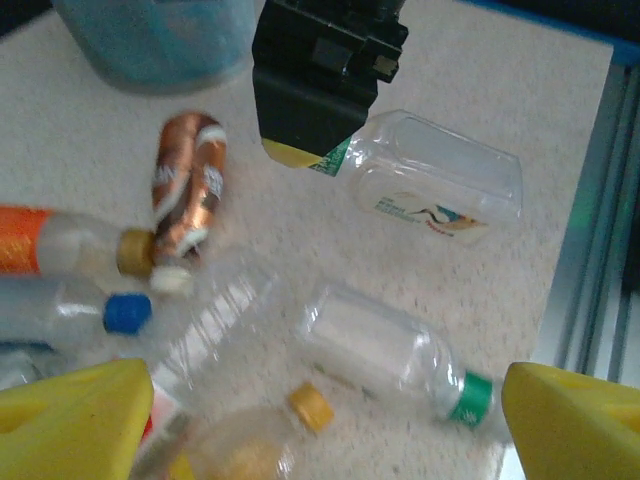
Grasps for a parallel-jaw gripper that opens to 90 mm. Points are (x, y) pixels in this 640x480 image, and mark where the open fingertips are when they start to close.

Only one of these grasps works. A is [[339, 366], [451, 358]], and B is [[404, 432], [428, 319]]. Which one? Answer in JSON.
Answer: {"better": "B", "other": "finger_hits_object"}

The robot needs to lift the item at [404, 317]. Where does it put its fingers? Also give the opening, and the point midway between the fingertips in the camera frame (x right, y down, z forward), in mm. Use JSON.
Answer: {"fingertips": [[374, 416], [390, 304]], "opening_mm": 80, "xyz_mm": [44, 82, 273]}

